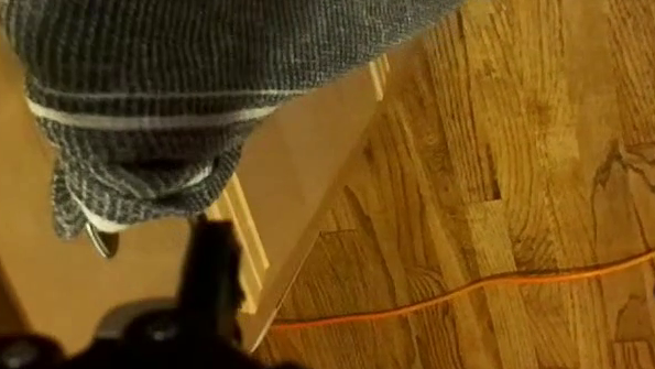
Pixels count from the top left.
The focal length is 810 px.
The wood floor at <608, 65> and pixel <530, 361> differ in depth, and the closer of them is the wood floor at <608, 65>.
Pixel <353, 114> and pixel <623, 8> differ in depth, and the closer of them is pixel <353, 114>.
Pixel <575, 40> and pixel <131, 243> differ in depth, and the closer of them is pixel <131, 243>.
